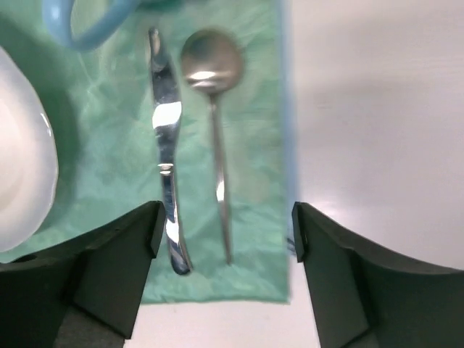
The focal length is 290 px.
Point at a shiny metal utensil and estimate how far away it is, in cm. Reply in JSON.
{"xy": [168, 105], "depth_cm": 22.6}
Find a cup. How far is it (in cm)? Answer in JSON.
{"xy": [56, 11], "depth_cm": 13.1}
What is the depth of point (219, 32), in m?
0.209
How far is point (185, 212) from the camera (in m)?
0.254
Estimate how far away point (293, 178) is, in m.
0.243
